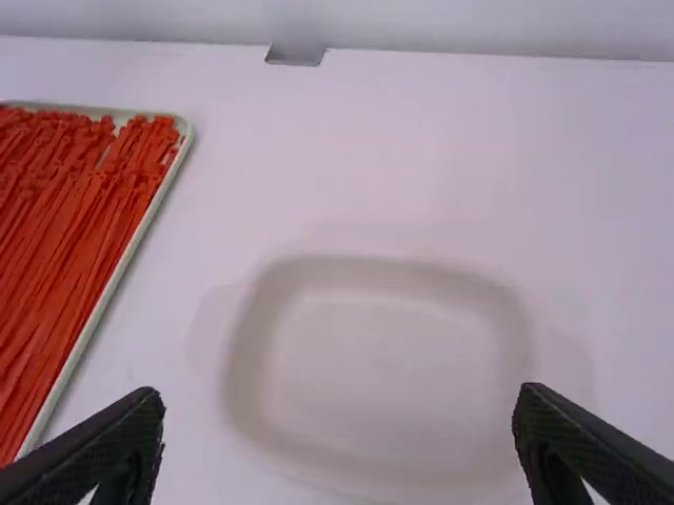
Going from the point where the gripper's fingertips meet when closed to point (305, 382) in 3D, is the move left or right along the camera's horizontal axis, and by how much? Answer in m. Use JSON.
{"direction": "left", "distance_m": 0.023}

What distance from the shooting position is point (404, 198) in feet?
1.127

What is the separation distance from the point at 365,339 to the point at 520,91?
0.921 ft

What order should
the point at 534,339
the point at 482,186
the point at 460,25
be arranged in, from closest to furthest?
the point at 534,339, the point at 482,186, the point at 460,25

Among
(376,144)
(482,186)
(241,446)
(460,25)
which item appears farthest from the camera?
(460,25)

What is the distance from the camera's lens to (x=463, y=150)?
360 millimetres

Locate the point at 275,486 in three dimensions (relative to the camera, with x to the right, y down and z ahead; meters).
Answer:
(-0.039, 0.141, 0.252)

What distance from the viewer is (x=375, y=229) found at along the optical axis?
33.2cm

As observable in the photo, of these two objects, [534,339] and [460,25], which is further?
[460,25]

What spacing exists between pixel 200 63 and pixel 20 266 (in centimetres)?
28.4

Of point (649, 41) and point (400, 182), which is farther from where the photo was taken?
point (649, 41)

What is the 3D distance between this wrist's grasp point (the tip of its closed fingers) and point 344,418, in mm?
182

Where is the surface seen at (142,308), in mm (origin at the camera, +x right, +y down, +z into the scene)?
(-154, 40, 324)

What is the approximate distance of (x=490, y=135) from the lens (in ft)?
1.196

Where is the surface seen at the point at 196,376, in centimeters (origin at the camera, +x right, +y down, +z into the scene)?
(-10.1, 8.4, 29.2)

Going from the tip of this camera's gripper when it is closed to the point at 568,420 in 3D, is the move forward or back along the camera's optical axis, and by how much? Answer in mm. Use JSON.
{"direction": "back", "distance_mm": 22}

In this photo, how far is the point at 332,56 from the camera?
0.446 meters

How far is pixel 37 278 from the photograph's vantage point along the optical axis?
0.337 meters

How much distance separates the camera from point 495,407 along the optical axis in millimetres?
248

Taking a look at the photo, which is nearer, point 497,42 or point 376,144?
point 376,144

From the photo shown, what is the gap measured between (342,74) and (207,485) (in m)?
0.386

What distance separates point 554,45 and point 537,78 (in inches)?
1.98

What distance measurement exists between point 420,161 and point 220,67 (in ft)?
0.859

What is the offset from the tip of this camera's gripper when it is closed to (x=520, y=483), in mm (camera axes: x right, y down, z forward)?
(90, 77, 108)

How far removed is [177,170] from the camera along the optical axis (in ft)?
1.263

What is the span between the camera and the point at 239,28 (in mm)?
480

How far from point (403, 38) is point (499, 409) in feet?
1.253
